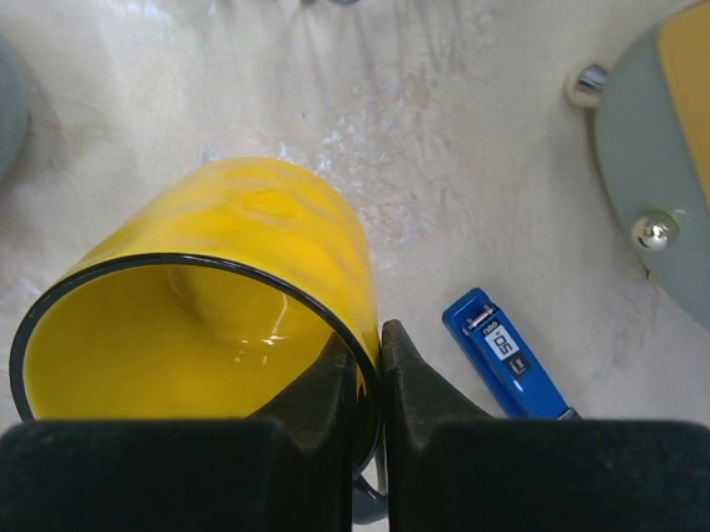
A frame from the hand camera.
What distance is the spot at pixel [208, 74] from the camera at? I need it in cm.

24.8 cm

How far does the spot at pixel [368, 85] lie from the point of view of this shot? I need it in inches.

10.5 in

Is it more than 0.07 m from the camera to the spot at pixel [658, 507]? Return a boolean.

false

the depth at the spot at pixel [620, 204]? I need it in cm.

29.3 cm

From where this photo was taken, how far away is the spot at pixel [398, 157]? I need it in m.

0.281 m

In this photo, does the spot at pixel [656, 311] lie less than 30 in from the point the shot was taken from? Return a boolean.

true

